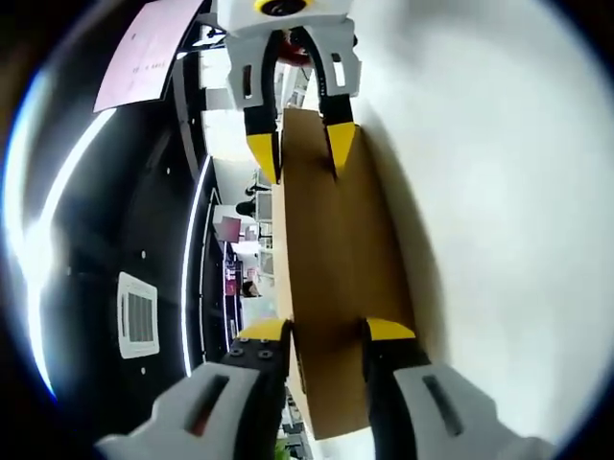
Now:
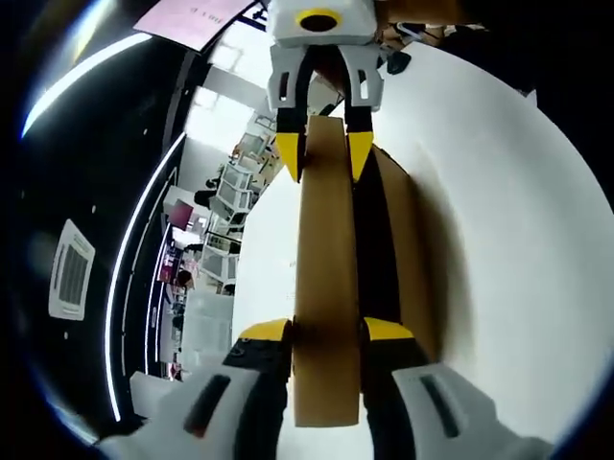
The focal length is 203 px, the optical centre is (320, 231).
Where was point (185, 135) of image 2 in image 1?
[211, 157]
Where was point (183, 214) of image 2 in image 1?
[233, 228]
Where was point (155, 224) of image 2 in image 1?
[212, 245]
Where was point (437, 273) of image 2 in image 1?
[405, 255]
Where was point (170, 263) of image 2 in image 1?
[232, 276]
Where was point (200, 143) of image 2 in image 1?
[227, 159]
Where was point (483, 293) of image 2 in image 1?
[468, 289]
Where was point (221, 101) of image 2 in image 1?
[230, 115]
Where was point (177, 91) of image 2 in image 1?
[184, 124]
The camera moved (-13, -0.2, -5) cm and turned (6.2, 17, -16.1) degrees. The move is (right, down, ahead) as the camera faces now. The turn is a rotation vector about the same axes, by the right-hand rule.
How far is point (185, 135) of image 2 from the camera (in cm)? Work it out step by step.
Match in image 1: (211, 157)
Lens distortion: too large to triangulate
Estimated depth ≈ 442.3 cm
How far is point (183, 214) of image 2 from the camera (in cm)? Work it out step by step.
Match in image 1: (233, 228)
Lens distortion: too large to triangulate
Estimated depth ≈ 275.8 cm
